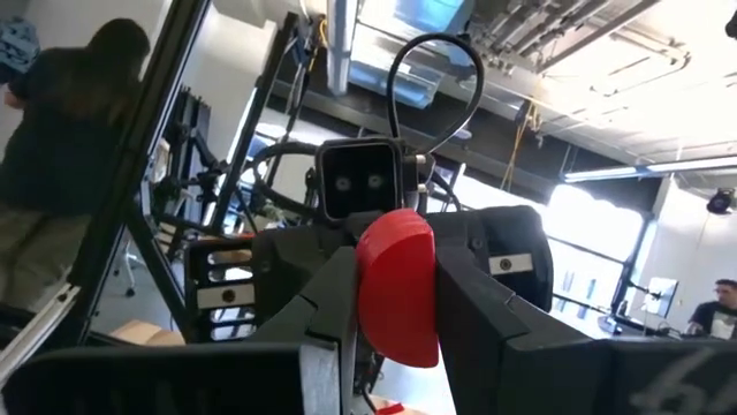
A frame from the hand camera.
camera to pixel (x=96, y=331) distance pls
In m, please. It's 0.547 metres away.
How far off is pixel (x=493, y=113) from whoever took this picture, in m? 4.636 metres or so.
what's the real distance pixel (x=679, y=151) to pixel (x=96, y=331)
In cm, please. Close to 506.8 centimetres.
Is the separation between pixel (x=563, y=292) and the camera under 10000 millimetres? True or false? true
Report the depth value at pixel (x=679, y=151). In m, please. Approximately 3.913 metres.
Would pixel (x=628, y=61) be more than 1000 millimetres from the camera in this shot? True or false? true
